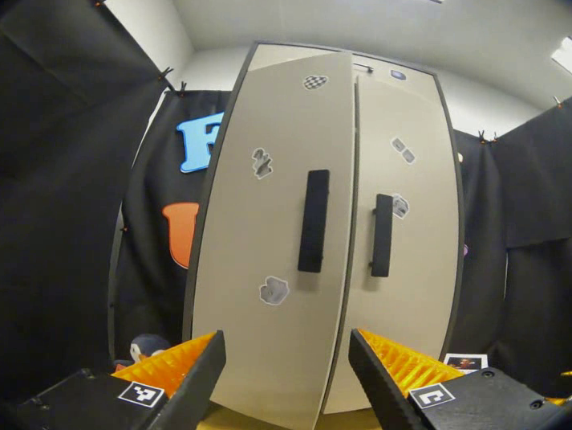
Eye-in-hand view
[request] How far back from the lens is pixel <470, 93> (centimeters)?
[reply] Around 148.8 cm
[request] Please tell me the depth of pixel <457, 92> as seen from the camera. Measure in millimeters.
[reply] Around 1472 mm
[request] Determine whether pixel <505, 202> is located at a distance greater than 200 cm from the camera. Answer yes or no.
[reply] No
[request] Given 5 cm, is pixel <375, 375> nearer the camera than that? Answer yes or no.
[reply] No
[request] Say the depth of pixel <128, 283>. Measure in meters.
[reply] Around 0.801 m
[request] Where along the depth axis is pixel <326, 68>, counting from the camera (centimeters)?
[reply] Around 39.9 cm
